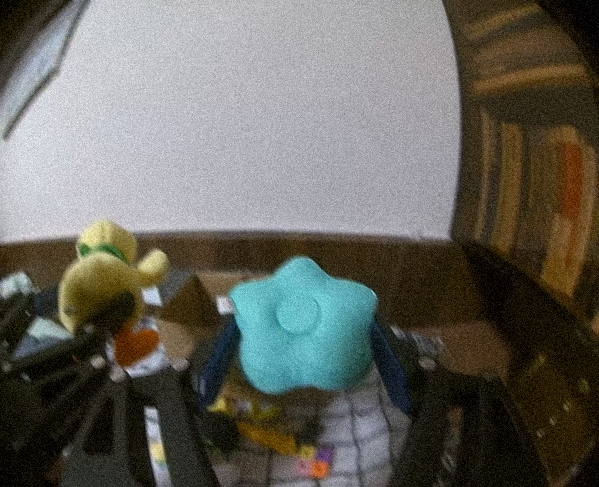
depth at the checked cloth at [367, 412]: 270 mm
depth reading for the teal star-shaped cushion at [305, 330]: 96 mm
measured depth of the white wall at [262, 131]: 358 mm
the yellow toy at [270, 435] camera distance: 235 mm
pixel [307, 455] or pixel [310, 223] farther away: pixel [310, 223]
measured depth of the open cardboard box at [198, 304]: 362 mm
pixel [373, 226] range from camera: 431 mm
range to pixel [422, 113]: 349 mm
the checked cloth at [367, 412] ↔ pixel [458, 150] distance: 529 mm
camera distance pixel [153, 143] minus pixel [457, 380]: 285 mm
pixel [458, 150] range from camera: 376 mm
